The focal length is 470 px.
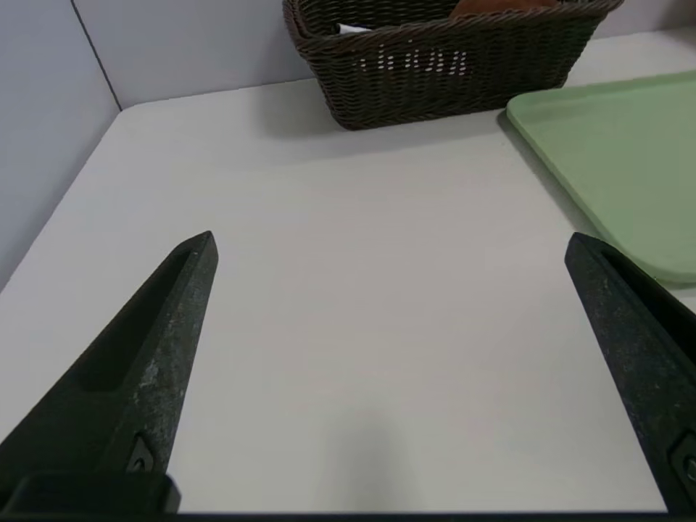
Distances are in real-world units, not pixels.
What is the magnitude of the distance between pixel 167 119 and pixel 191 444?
41.7 cm

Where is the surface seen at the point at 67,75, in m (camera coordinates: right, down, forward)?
(-0.297, -0.196, 0.492)

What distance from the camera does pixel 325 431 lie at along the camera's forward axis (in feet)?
0.768

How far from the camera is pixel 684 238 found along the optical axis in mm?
300

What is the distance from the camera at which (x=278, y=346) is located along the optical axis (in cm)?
27.7

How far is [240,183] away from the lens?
16.40 inches

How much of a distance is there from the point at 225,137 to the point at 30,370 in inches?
11.36

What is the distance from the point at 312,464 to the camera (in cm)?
22.3

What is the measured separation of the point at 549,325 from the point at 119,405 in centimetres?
24.6

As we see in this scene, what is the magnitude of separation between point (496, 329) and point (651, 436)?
7.27 inches

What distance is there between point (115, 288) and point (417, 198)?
0.233m

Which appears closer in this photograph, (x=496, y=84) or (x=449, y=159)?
(x=449, y=159)

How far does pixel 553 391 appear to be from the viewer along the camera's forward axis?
0.770 ft

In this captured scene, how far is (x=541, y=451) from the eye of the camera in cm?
21.4

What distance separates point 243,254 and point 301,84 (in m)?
0.311

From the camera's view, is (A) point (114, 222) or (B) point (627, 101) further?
(B) point (627, 101)

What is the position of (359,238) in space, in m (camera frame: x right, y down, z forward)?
(0.008, -0.017, 0.341)

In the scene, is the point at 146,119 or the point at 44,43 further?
the point at 146,119

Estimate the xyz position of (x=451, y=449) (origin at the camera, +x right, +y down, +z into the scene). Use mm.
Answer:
(49, 89, 220)

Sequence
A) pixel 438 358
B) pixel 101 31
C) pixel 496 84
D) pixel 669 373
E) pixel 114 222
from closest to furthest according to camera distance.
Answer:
pixel 669 373 → pixel 438 358 → pixel 114 222 → pixel 496 84 → pixel 101 31

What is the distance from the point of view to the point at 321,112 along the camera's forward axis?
0.504 m

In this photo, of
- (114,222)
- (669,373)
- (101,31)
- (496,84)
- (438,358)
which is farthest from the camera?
(101,31)

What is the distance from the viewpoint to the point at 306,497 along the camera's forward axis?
212 millimetres
